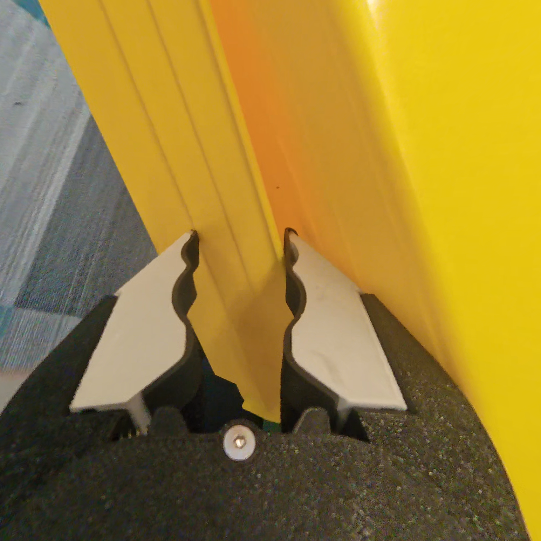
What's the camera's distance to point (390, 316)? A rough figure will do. 9 cm.
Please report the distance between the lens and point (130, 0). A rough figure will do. 10 cm.
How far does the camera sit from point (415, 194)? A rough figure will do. 7 cm.
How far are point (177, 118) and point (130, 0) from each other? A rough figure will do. 5 cm.
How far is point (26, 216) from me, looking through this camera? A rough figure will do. 81 cm.
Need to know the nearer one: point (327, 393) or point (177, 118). Point (327, 393).
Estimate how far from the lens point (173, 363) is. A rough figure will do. 7 cm.
